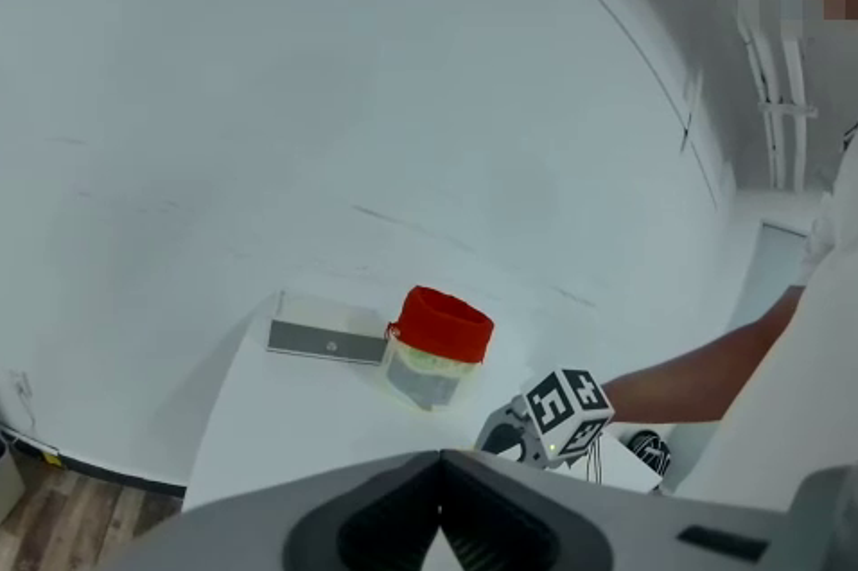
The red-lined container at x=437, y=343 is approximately 16.9 centimeters in width.
